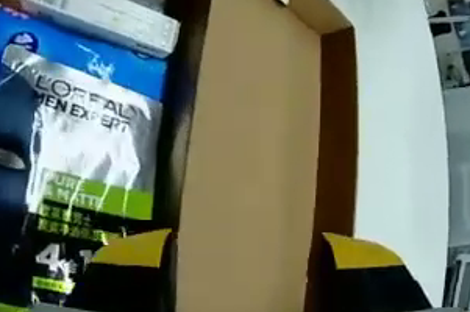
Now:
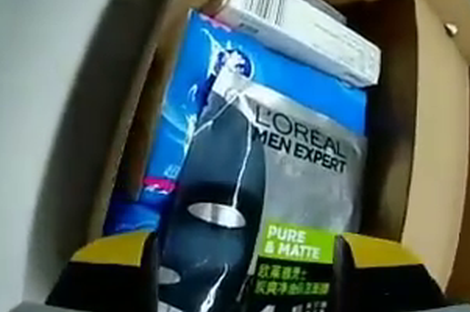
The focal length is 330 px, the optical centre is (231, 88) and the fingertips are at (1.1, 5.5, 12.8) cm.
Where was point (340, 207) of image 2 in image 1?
[124, 162]
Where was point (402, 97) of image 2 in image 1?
[192, 62]
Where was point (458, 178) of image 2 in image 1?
[306, 142]
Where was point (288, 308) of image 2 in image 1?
[74, 249]
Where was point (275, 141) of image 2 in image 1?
[52, 101]
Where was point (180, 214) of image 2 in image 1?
out of view
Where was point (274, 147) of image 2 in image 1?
[50, 106]
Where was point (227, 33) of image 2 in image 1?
[23, 19]
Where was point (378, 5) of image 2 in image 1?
out of view
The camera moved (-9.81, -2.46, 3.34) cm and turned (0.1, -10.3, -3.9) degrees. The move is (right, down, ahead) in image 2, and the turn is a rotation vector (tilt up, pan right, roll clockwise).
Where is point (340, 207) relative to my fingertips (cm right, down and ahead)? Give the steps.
In image 1: (124, 162)
Lens distortion: too large to triangulate
Depth by eye ≈ 17.5 cm
Right of the camera ≈ 6.3 cm
Down from the camera ≈ 6.9 cm
From the fingertips = (right, down, depth) − fingertips = (6.3, 6.9, 17.5) − (1.1, 5.5, 12.8) = (5.2, 1.4, 4.7) cm
Between the fingers? no
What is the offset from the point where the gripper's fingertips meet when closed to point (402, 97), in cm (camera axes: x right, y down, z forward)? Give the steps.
In image 1: (192, 62)
Lens distortion: too large to triangulate
Depth by eye ≈ 19.8 cm
Right of the camera ≈ 11.3 cm
Down from the camera ≈ 0.6 cm
From the fingertips = (right, down, depth) − fingertips = (11.3, 0.6, 19.8) − (1.1, 5.5, 12.8) = (10.2, -4.9, 7.0) cm
Between the fingers? no
